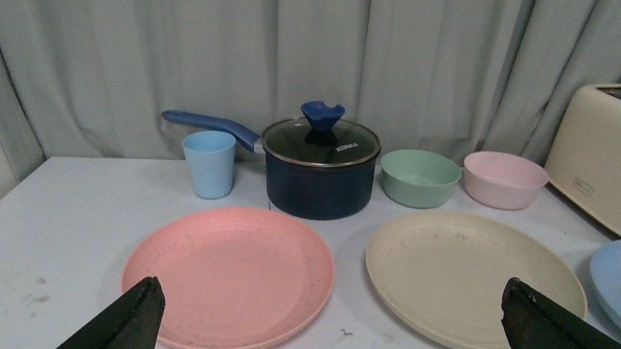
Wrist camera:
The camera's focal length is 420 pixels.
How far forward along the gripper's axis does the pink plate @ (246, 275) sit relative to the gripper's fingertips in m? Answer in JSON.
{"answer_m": 0.292}
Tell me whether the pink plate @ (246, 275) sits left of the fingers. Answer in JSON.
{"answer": true}
